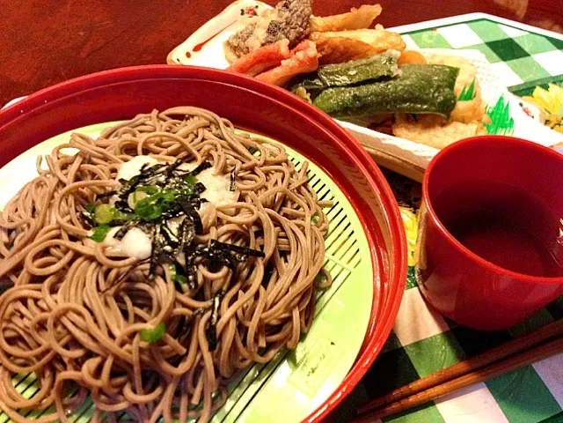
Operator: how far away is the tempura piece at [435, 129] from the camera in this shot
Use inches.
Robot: 18.4 in.
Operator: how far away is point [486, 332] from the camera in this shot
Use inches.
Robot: 15.4 in.
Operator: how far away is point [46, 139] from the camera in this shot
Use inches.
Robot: 16.8 in.
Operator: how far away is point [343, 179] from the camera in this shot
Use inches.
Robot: 16.6 in.
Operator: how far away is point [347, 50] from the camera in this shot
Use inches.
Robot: 19.7 in.
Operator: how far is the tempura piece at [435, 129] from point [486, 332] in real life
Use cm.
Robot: roughly 14.1 cm
